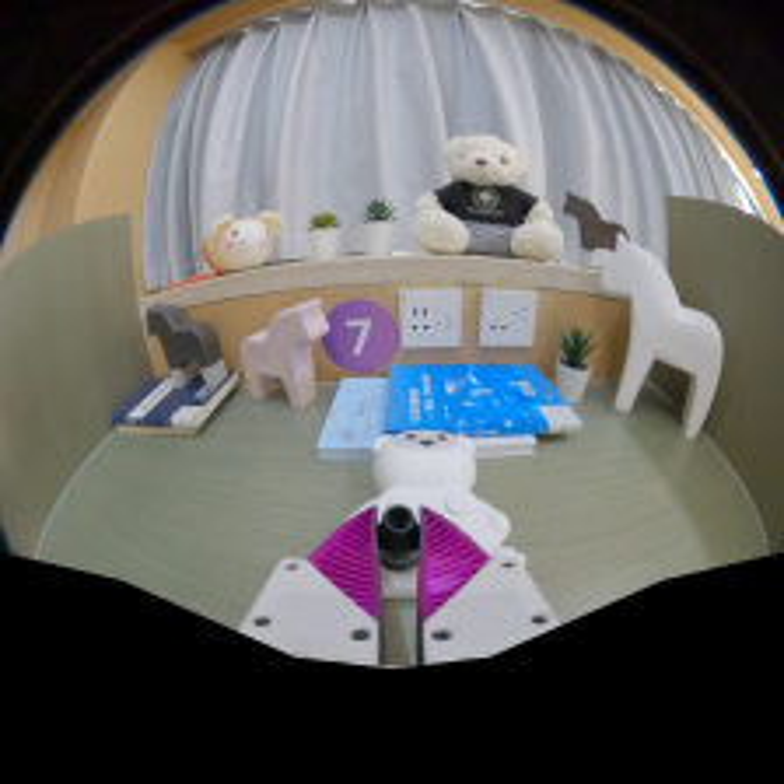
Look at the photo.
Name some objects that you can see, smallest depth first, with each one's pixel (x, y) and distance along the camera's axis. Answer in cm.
white bear figurine: [414, 456], 23.6 cm
blue book: [470, 400], 37.4 cm
light blue booklet: [355, 418], 37.4 cm
blue book: [162, 404], 39.1 cm
pink horse figurine: [278, 355], 39.5 cm
dark gray horse figurine: [596, 232], 40.8 cm
small potted plant: [572, 369], 41.2 cm
white wall socket: [509, 316], 42.1 cm
plush toy: [481, 211], 42.1 cm
white wall socket: [428, 316], 42.8 cm
plush toy: [246, 243], 44.1 cm
purple round sign: [362, 334], 44.9 cm
small potted plant: [379, 218], 45.8 cm
small potted plant: [323, 229], 49.6 cm

